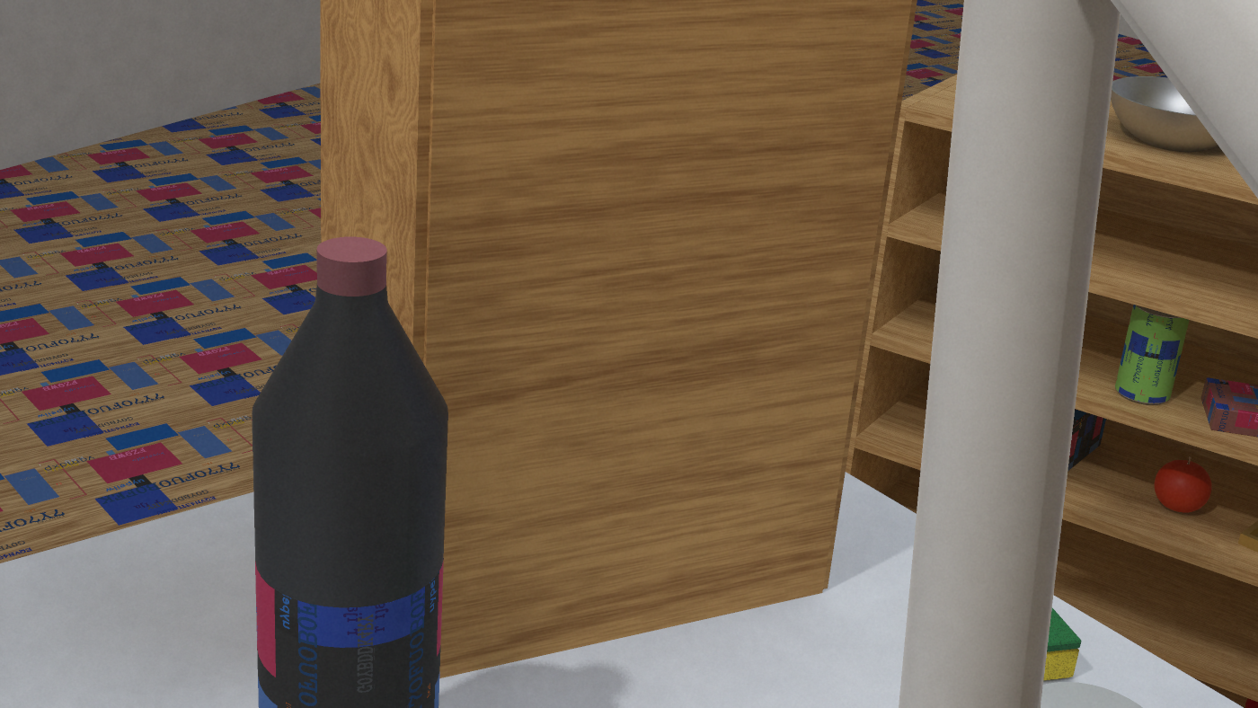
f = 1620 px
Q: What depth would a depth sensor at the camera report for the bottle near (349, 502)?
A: 28 inches
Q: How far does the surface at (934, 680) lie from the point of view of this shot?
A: 20 inches
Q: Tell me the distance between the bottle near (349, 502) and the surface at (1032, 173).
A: 14 inches
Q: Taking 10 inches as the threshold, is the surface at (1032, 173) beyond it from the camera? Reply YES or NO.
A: YES
